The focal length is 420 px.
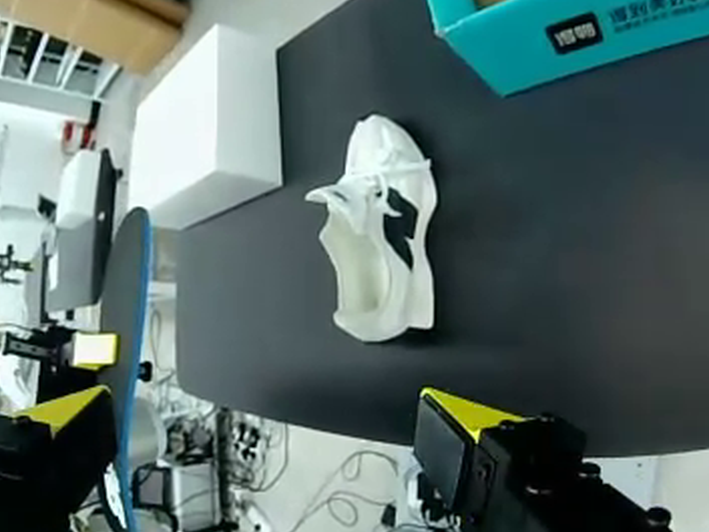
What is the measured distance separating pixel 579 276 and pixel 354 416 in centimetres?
35.6

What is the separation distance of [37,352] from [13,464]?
0.997ft

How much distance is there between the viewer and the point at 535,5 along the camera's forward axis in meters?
0.302

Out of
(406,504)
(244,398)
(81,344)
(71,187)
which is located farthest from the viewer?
(71,187)

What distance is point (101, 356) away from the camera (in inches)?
10.00

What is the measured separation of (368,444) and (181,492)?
99.5 cm

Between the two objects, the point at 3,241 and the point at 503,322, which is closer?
the point at 503,322

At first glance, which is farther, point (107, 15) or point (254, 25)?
point (107, 15)

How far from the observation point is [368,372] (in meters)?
0.574

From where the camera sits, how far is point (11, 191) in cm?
343.7

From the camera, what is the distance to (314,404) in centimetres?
63.5

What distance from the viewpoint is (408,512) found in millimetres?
1181

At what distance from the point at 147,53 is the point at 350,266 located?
12.098 ft

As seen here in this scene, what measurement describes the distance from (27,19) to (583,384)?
4108mm

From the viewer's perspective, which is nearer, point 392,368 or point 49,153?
point 392,368

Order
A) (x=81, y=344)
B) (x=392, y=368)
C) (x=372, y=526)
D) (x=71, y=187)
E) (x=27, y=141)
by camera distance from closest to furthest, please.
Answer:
(x=81, y=344) < (x=392, y=368) < (x=372, y=526) < (x=71, y=187) < (x=27, y=141)

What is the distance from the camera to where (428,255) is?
1.737 ft

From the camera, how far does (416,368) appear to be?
1.726 feet

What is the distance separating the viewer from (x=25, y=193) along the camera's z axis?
3.572 meters

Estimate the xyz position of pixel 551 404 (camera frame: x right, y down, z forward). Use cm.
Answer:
(22.0, 14.8, 41.1)

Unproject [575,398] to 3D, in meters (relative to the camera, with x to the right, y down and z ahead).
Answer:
(0.241, 0.139, 0.394)

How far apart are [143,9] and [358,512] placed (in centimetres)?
374.6

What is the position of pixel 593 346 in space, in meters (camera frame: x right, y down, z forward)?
(0.254, 0.084, 0.389)
